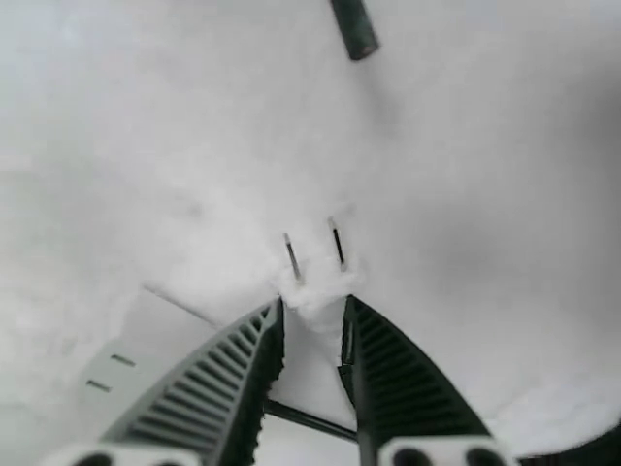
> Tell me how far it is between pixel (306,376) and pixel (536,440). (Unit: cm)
10.7 cm
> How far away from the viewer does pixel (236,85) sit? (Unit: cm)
10.0 cm
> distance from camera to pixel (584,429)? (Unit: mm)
182 mm
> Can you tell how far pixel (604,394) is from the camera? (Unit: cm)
17.0 cm
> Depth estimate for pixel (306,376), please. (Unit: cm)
15.2 cm
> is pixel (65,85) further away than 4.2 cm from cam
yes
